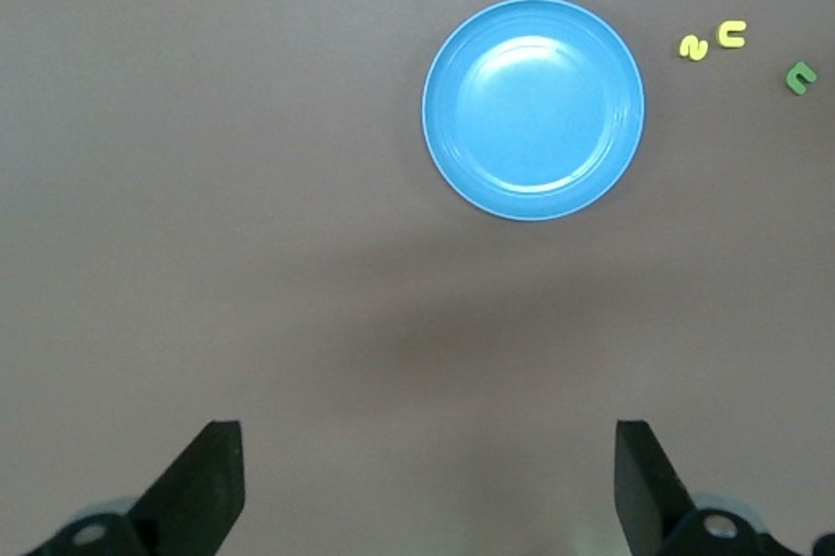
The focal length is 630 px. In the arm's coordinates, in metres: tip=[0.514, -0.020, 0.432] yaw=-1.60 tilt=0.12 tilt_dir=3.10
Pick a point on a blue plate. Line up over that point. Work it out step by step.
Blue plate: at (534, 106)
Spot straight below the gripper: (460, 166)
Offset right in the image ≈ 0.067 m
Offset up in the image ≈ 0.053 m
Image right, in the arm's axes = (cos(yaw), sin(yaw)) = (cos(-1.60), sin(-1.60)) = (-0.029, -1.000)
Image up, in the arm's axes = (-sin(yaw), cos(yaw)) = (1.000, -0.029)
Move = offset right * image right + offset up * image up = 0.067 * (-0.029, -1.000) + 0.053 * (1.000, -0.029) = (0.051, -0.069) m
Goal = tip + move = (0.514, -0.020) + (0.051, -0.069) = (0.565, -0.089) m
Distance to move = sqrt(0.051^2 + (-0.069)^2) = 0.086 m
Already lined up (within 0.02 m)? 0.086 >= 0.02, so no
